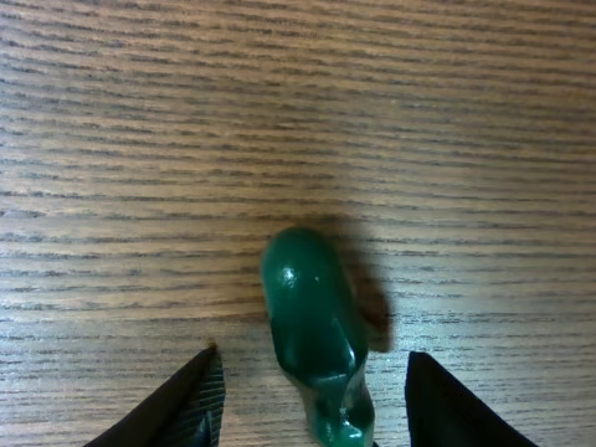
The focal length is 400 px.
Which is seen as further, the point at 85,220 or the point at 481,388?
the point at 481,388

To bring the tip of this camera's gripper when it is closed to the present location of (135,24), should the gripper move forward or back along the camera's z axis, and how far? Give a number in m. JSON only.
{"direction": "back", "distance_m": 0.022}

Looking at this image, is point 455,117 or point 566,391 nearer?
point 455,117

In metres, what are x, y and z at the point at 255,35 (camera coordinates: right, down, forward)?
(-0.008, -0.035, 0.076)

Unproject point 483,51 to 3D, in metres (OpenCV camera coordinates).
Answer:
(0.039, -0.036, 0.082)

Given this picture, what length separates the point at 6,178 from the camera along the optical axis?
0.257ft

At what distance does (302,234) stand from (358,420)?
47mm

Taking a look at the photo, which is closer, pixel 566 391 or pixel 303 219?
pixel 303 219

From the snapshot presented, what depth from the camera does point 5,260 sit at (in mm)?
83

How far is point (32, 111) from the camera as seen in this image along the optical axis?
0.075 meters

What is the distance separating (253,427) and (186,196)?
63 millimetres

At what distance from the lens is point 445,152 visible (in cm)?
8.9

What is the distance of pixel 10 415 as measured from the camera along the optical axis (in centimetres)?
9.4

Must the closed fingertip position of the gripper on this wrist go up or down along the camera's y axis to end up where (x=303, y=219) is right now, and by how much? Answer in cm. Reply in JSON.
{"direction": "up", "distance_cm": 3.5}

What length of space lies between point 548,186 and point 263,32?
75 millimetres

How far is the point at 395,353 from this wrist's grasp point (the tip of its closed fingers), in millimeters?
23

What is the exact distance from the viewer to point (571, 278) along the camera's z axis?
0.342 ft

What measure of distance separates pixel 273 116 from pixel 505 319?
81 mm

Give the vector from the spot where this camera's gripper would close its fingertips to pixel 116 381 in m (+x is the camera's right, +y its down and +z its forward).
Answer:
(-0.046, 0.002, 0.000)

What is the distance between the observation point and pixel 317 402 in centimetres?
9.1

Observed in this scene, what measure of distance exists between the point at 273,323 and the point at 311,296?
0.036 ft

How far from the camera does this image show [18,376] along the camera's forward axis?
0.091 metres

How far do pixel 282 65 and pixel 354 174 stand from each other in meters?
0.027

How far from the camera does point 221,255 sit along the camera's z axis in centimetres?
8.9

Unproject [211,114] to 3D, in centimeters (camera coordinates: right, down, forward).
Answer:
(-1.7, -2.1, 8.0)
